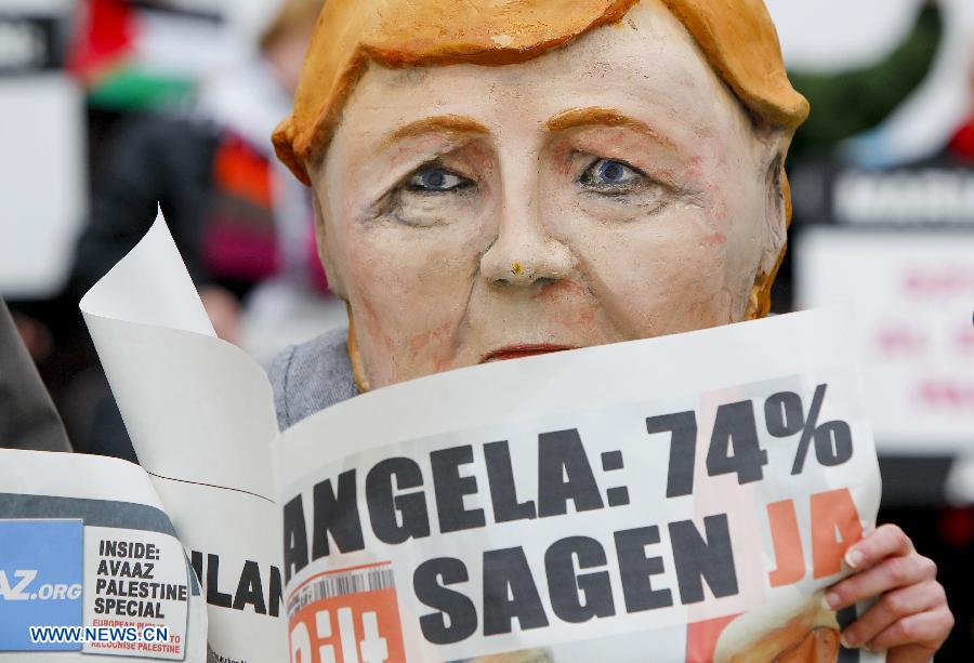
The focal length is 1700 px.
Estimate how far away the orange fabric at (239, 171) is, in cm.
392.0
